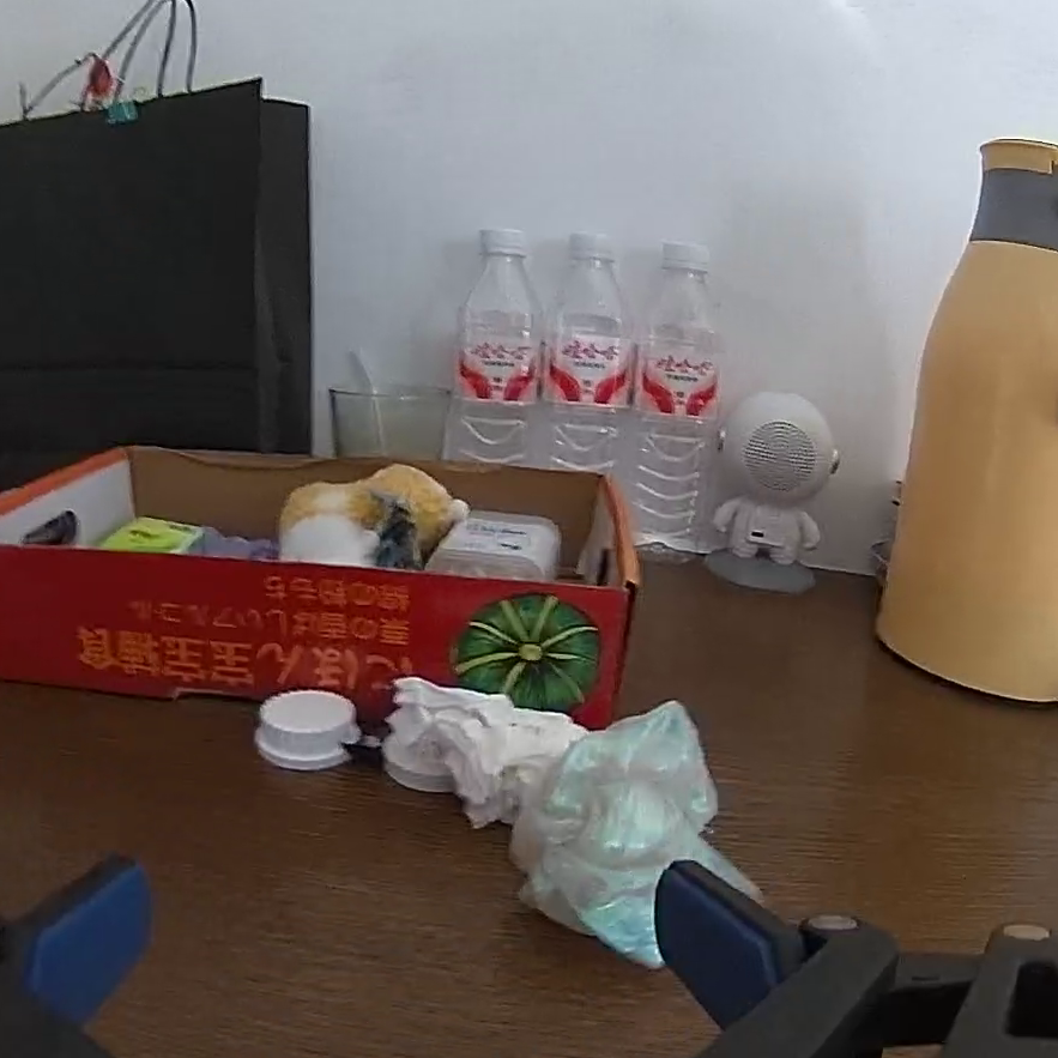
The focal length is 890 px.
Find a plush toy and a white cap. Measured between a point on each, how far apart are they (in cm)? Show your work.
Plush toy: pixel (369, 512), depth ≈ 49.4 cm
White cap: pixel (304, 732), depth ≈ 33.5 cm
Difference in the image plane ≈ 11.1 cm
Depth difference = 49.4 - 33.5 = 15.9 cm
Straight-line distance = √(difference in the image plane² + depth difference²) = √(11.1² + 15.9²) = 19.4 cm
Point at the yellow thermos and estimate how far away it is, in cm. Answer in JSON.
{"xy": [1017, 466], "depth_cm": 37.3}
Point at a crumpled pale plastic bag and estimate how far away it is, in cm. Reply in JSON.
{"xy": [628, 816], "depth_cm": 23.7}
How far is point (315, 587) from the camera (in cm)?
34.8
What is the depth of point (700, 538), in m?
0.61
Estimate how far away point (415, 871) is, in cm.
28.1
